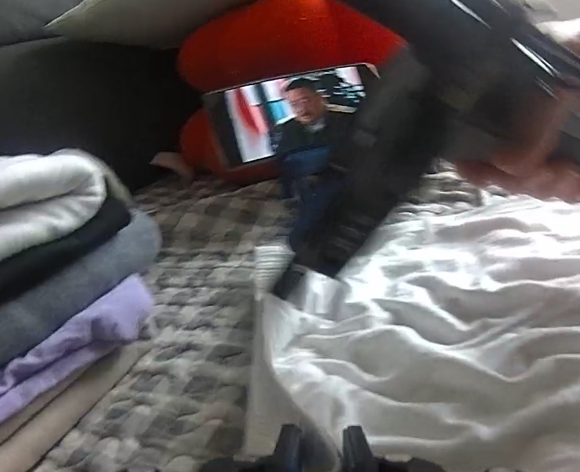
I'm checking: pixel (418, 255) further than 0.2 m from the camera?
yep
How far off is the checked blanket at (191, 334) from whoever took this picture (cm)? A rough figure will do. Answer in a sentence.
The depth of the checked blanket at (191, 334) is 29 cm.
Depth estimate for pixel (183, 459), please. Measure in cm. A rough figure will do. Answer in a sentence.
The estimated depth of pixel (183, 459) from the camera is 19 cm.
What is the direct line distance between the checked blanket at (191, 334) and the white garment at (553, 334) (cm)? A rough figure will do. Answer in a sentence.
The distance separating the checked blanket at (191, 334) and the white garment at (553, 334) is roughly 21 cm.
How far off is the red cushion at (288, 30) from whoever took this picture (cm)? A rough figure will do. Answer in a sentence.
The distance from the camera to the red cushion at (288, 30) is 48 cm.
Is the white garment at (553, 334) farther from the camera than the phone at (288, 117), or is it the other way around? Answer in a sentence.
For the white garment at (553, 334) versus the phone at (288, 117), the deeper object is the phone.
